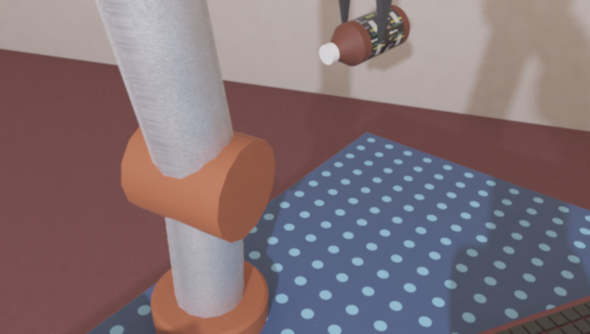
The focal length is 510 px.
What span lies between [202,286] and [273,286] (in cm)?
13.6

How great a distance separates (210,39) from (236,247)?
0.225 meters

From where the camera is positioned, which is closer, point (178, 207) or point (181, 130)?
point (181, 130)

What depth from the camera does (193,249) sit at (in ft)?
1.627

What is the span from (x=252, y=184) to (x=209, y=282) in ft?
0.395

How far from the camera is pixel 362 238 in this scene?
2.366ft

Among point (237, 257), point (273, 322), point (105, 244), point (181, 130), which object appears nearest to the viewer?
point (181, 130)

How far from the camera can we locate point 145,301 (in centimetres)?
60.8

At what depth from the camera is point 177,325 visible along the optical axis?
0.536 m

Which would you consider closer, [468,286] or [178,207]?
[178,207]

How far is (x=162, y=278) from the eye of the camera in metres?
0.593

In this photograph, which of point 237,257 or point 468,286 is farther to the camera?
point 468,286

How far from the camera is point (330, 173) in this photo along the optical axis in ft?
2.833

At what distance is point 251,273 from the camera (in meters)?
0.606

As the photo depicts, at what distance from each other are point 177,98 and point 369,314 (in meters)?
0.361

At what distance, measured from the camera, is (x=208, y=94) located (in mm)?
402

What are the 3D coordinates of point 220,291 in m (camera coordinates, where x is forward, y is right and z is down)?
(0.532, -0.078, 0.131)

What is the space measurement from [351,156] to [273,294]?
36.4 cm

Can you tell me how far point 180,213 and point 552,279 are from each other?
497mm

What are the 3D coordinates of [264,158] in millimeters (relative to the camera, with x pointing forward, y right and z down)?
(484, -30, -8)

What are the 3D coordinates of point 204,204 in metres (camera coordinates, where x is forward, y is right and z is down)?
(0.437, -0.078, 0.032)

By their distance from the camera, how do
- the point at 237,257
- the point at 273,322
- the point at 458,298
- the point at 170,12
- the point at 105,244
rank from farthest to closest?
the point at 105,244 > the point at 458,298 > the point at 273,322 > the point at 237,257 > the point at 170,12

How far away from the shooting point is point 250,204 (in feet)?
1.591
